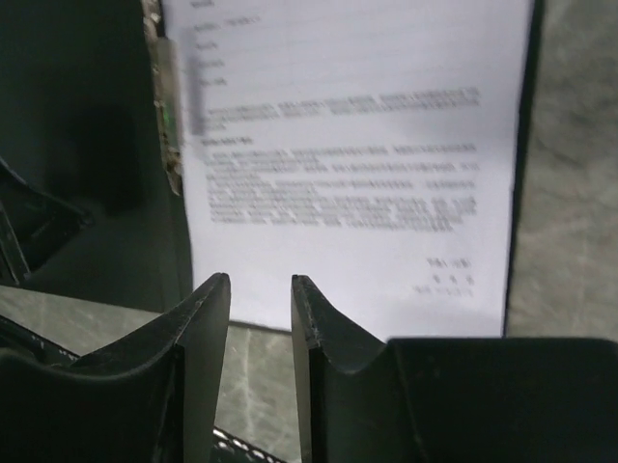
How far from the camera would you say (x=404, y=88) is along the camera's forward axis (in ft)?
0.79

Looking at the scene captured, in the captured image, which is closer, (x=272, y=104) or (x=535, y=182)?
(x=535, y=182)

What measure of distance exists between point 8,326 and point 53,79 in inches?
11.07

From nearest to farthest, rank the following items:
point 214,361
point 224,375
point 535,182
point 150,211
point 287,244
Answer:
point 214,361 → point 535,182 → point 287,244 → point 150,211 → point 224,375

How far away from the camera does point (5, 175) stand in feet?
0.80

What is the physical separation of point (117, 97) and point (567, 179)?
298 millimetres

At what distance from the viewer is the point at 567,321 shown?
0.833 ft

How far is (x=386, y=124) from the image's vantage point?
0.819 ft

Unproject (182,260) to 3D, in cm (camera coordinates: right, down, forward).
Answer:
(-10.0, 2.3, 32.5)

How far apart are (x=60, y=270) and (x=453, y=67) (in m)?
0.37

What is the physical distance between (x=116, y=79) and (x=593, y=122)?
0.986 ft

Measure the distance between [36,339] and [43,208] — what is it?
21.7 centimetres

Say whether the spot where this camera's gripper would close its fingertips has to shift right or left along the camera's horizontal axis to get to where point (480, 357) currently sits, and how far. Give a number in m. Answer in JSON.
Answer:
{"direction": "right", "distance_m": 0.031}

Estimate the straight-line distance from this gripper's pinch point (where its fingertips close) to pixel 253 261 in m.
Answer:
0.16

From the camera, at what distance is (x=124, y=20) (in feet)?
0.92

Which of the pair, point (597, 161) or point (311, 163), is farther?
point (311, 163)

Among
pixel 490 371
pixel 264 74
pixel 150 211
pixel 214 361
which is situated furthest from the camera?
pixel 150 211

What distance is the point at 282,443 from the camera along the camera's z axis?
0.35 metres

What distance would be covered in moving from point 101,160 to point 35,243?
0.278ft

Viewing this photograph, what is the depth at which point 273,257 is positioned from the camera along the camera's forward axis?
298 millimetres

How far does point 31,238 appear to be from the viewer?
0.890 feet

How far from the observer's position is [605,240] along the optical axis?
0.774ft

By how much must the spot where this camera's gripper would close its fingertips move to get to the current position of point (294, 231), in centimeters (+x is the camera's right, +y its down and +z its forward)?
(0.7, -1.8, 13.9)

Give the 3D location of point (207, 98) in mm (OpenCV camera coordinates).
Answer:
(-69, -90, 278)

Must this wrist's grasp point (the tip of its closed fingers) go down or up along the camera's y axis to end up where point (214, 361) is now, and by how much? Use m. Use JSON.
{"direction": "down", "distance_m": 0.020}

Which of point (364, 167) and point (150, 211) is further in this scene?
point (150, 211)

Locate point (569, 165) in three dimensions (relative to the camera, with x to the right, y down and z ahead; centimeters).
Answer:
(13.7, -3.5, 23.1)
